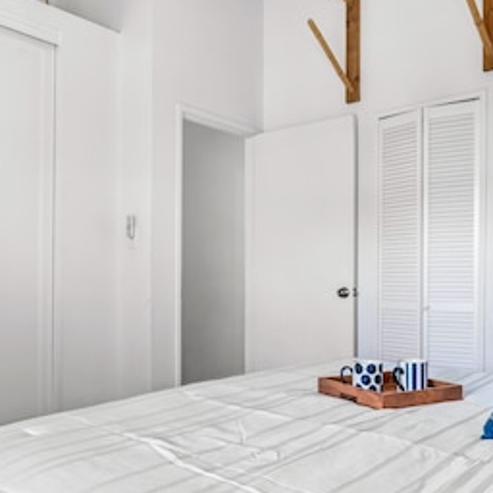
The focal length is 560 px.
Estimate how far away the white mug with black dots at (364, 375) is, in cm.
159.6
